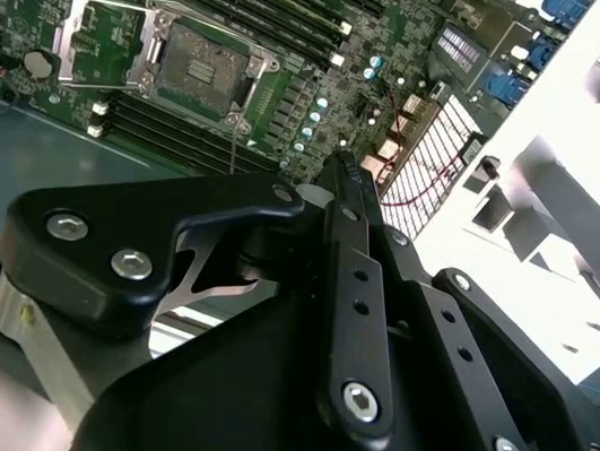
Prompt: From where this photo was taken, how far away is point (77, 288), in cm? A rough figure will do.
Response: 7 centimetres

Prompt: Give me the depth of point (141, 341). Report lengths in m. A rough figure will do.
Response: 0.08 metres

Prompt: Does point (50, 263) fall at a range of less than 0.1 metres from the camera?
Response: yep

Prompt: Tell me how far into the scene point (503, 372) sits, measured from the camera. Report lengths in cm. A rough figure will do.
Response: 10 centimetres

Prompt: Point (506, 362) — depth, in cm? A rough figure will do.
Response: 10 centimetres

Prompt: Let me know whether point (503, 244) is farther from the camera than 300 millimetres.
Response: yep

